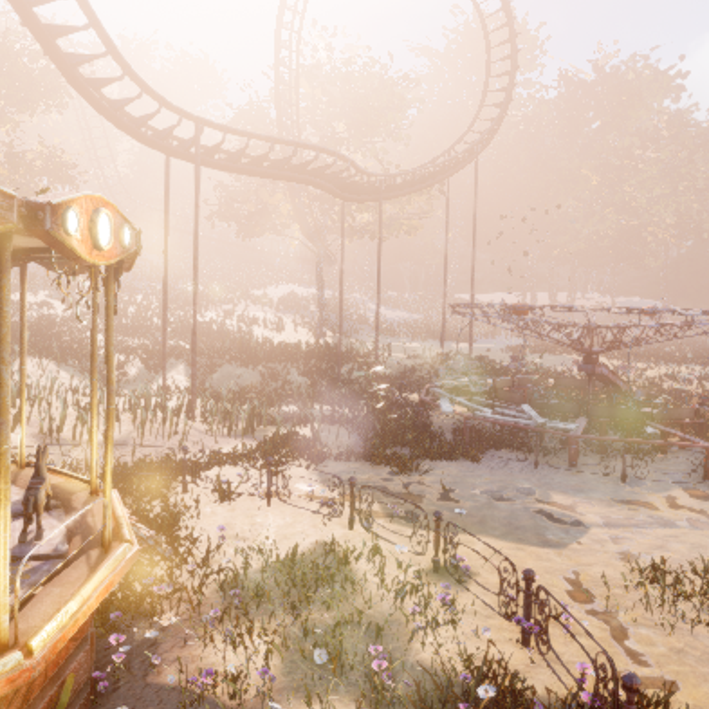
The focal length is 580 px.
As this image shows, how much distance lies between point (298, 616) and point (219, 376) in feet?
64.5

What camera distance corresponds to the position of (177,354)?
27.5 metres

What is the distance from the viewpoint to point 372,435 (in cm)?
1855

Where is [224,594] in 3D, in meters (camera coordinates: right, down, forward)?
(-1.93, 3.47, 8.53)

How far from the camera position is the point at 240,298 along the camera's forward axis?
157 feet

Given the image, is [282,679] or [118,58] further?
[118,58]

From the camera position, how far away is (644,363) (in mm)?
34780

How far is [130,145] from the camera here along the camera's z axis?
74099 mm

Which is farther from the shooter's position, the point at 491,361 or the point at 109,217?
the point at 491,361

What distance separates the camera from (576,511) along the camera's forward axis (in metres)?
12.7

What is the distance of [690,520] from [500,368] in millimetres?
17699

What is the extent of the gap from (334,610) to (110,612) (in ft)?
10.6

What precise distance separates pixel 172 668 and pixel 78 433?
33.7 ft

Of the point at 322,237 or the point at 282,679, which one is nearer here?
the point at 282,679

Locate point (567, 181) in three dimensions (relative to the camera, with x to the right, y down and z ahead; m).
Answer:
(26.13, -21.79, 72.99)

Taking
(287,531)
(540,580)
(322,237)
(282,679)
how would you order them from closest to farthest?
(282,679), (540,580), (287,531), (322,237)

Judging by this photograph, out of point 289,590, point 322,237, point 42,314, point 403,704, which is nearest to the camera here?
point 403,704

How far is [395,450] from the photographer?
15.8 metres

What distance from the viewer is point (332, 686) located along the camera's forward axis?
688 centimetres

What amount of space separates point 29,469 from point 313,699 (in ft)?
18.7

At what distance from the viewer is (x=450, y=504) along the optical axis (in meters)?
12.7

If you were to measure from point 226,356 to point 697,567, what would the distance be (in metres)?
21.8

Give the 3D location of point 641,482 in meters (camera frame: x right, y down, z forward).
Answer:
(6.93, 3.06, 15.02)
